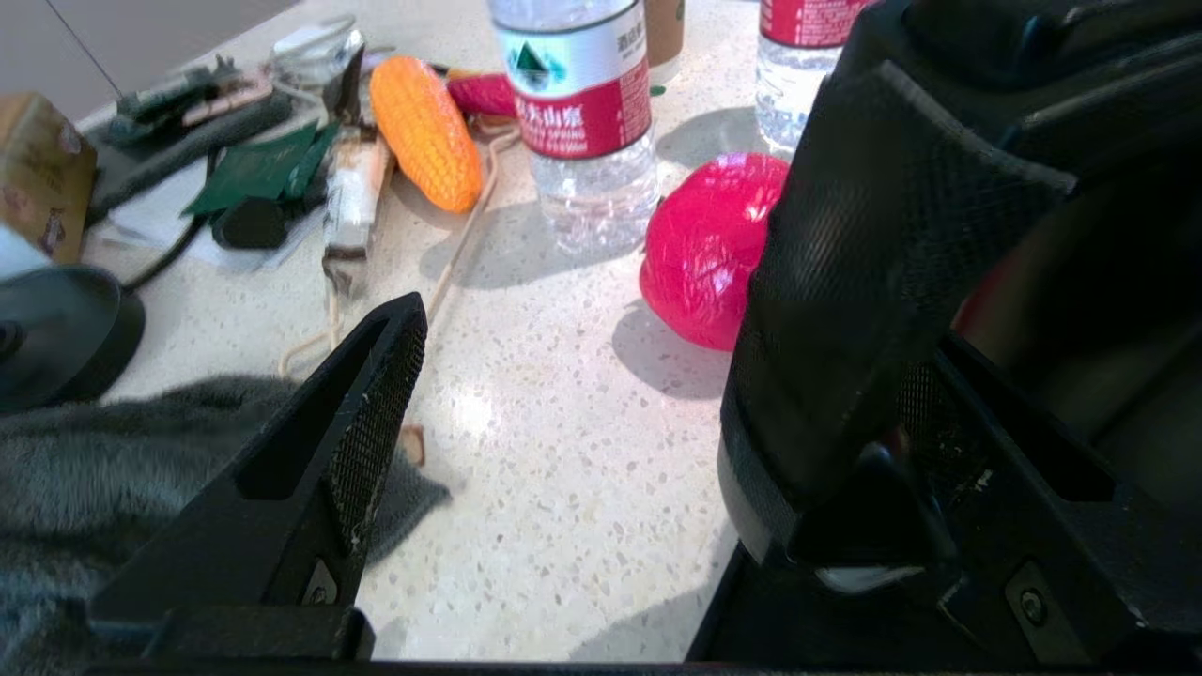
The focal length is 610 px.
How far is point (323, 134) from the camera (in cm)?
39.7
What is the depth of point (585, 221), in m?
0.302
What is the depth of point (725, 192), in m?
0.229
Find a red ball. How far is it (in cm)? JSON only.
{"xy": [708, 250], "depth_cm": 22.2}
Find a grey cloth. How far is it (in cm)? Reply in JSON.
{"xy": [112, 450], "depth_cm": 21.9}
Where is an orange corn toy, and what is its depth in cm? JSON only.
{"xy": [425, 131], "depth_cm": 35.2}
